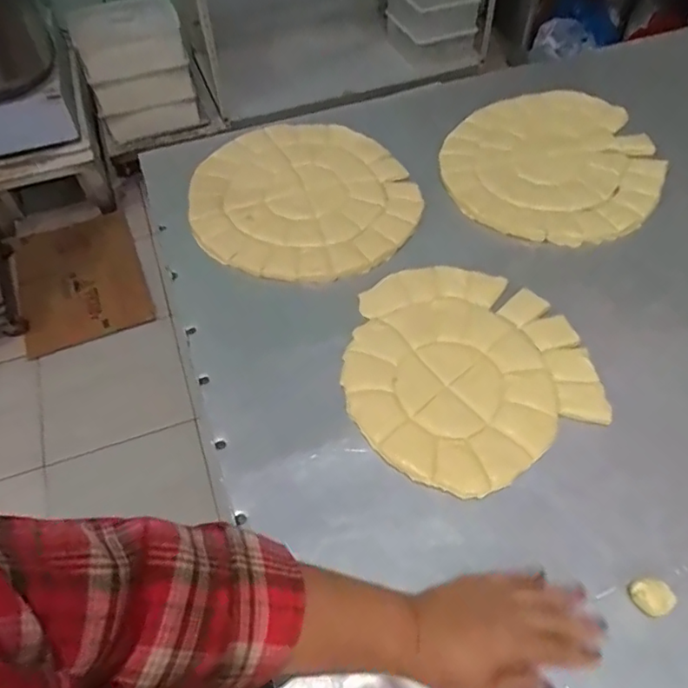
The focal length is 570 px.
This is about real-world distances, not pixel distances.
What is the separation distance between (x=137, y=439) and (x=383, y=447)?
4.064 feet

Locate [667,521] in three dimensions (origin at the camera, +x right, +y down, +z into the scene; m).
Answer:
(0.295, 0.162, 0.522)

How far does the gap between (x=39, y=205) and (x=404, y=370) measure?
84.74 inches

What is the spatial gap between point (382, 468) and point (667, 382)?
31.5 centimetres

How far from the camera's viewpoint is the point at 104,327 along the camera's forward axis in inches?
75.24

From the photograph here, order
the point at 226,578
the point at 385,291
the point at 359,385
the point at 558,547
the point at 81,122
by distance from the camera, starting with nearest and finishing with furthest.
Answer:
the point at 226,578
the point at 558,547
the point at 359,385
the point at 385,291
the point at 81,122

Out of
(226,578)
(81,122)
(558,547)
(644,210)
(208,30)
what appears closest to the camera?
(226,578)

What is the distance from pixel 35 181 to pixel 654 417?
2261mm

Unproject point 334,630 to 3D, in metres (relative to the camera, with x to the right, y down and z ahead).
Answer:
(-0.006, 0.201, 0.403)

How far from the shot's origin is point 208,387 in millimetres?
633

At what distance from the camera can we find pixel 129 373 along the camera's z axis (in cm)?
172.4

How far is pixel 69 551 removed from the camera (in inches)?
11.34

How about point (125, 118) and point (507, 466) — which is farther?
point (125, 118)

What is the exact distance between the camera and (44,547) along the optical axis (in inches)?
11.10

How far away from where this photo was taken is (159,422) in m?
1.628

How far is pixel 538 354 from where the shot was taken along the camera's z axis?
2.050 feet

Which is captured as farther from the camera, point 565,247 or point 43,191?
point 43,191

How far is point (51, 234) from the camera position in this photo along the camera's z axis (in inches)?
81.54

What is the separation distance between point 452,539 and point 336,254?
1.253 ft

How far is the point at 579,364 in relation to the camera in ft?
2.012

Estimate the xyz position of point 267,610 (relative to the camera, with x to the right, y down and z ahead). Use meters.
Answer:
(-0.048, 0.169, 0.363)

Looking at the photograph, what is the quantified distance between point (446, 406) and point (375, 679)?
25.6 centimetres

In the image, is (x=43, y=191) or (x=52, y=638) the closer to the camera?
(x=52, y=638)
